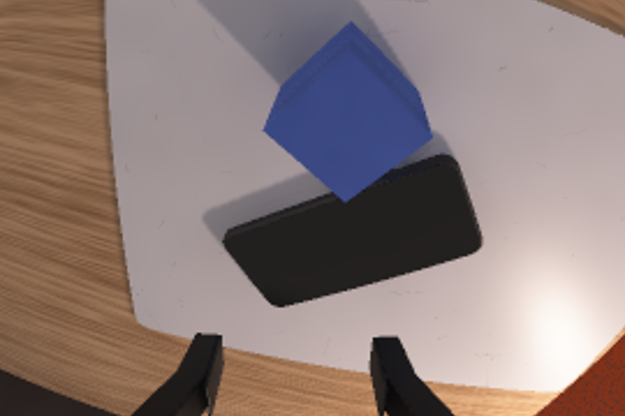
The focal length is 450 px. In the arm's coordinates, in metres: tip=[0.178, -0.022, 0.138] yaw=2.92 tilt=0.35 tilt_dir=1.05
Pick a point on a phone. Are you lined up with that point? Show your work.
Phone: at (359, 234)
Going straight down, the gripper lands at: (319, 194)
Gap right in the image ≈ 0.024 m
Gap up in the image ≈ -0.020 m
Image right, in the arm's axes = (cos(yaw), sin(yaw)) = (cos(2.92), sin(2.92)) = (-0.976, 0.220)
Image up, in the arm's axes = (-sin(yaw), cos(yaw)) = (-0.220, -0.976)
Move = gap right * image right + gap up * image up = 0.024 * (-0.976, 0.220) + (-0.020) * (-0.220, -0.976) = (-0.019, 0.025) m
Target = tip + move = (0.178, -0.022) + (-0.019, 0.025) = (0.159, 0.003) m
Distance to move = sqrt((-0.019)^2 + 0.025^2) = 0.031 m
Lined up (within 0.02 m)? 0.031 >= 0.02, so no
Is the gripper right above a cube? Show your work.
Cube: at (348, 114)
Going straight down, the gripper lands at: (319, 194)
Gap right in the image ≈ 0.012 m
Gap up in the image ≈ 0.073 m
Image right, in the arm's axes = (cos(yaw), sin(yaw)) = (cos(2.92), sin(2.92)) = (-0.976, 0.220)
Image up, in the arm's axes = (-sin(yaw), cos(yaw)) = (-0.220, -0.976)
Move = gap right * image right + gap up * image up = 0.012 * (-0.976, 0.220) + 0.073 * (-0.220, -0.976) = (-0.028, -0.069) m
Target = tip + move = (0.178, -0.022) + (-0.028, -0.069) = (0.150, -0.091) m
Distance to move = sqrt((-0.028)^2 + (-0.069)^2) = 0.074 m
Lined up (within 0.02 m)? 0.074 >= 0.02, so no
